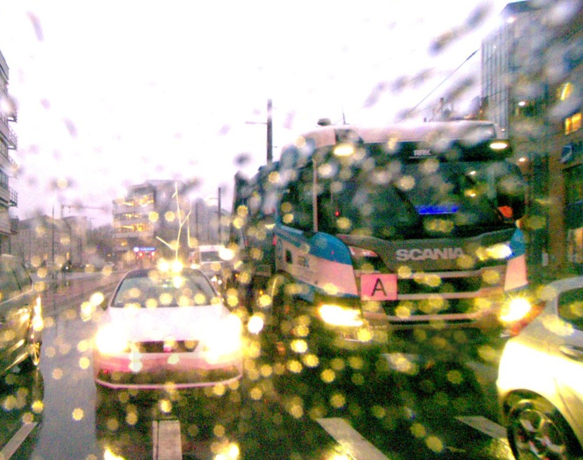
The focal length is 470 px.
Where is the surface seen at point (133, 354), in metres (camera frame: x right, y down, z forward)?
(-1.64, 1.31, 4.59)

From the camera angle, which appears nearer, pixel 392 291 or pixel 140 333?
pixel 140 333

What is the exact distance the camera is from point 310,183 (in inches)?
234

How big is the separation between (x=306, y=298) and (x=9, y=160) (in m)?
47.0

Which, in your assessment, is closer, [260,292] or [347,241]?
[347,241]

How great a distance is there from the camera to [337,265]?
18.0 ft

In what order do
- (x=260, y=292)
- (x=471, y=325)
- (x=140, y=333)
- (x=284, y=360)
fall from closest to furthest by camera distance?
(x=140, y=333) → (x=471, y=325) → (x=284, y=360) → (x=260, y=292)

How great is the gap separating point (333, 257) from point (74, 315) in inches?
416

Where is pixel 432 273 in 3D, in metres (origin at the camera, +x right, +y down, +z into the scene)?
(1.40, 0.49, 5.72)

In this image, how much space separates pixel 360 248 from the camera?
5.52m

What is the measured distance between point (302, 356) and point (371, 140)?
8.66ft

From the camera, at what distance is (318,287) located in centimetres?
563

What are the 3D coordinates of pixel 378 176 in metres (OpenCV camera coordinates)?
(1.11, -0.74, 7.48)

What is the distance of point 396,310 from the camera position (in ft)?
18.2

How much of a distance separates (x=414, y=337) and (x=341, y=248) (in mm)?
1225

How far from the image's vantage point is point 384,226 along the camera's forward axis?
25.3ft

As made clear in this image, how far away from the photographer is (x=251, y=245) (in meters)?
10.4

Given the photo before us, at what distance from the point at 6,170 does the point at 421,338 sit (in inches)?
1832

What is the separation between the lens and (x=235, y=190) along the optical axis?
32.6ft

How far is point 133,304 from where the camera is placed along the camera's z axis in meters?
7.72

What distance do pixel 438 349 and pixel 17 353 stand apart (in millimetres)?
4994

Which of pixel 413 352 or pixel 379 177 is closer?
pixel 413 352

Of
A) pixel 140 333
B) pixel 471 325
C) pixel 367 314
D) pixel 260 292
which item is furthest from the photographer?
pixel 260 292
